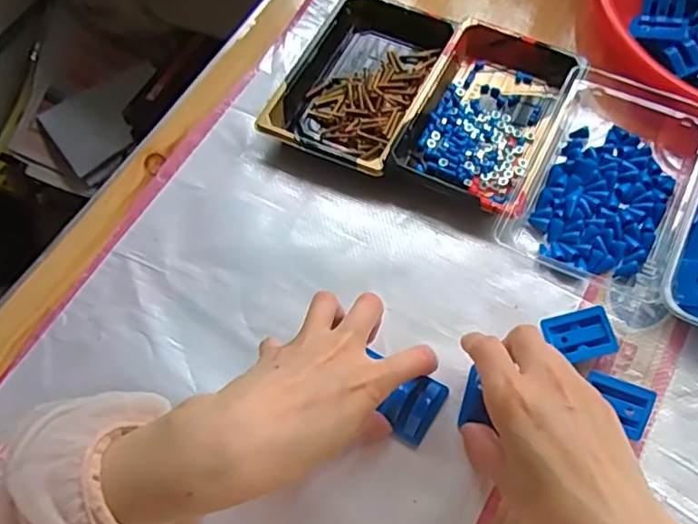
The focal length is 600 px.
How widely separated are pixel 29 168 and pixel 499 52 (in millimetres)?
939

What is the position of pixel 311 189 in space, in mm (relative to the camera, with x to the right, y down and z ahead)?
(-26, -55, 487)

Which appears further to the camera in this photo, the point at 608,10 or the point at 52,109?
the point at 52,109

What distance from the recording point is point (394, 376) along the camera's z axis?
13.50 inches

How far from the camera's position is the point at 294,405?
0.29 m

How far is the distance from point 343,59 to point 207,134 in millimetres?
134

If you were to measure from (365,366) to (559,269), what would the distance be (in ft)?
0.56

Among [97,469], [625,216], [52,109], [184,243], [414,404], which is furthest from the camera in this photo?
[52,109]

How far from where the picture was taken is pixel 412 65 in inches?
20.57

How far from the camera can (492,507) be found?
0.35 m

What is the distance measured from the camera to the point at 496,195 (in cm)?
45.5

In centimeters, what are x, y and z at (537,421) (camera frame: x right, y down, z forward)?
(9.5, 8.0, 28.7)

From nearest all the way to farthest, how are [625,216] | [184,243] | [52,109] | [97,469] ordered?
[97,469]
[625,216]
[184,243]
[52,109]

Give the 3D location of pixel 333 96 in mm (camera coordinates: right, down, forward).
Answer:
(-9, -135, 518)

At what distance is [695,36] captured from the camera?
485 millimetres

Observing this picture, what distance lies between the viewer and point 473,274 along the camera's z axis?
1.400ft

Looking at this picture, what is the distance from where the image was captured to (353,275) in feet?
1.43

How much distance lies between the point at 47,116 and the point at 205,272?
2.790 feet

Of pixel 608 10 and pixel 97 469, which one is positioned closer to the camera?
pixel 97 469

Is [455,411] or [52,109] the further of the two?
[52,109]

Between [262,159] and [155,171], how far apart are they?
85 mm

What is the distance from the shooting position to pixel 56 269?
475mm

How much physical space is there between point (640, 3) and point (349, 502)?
471mm
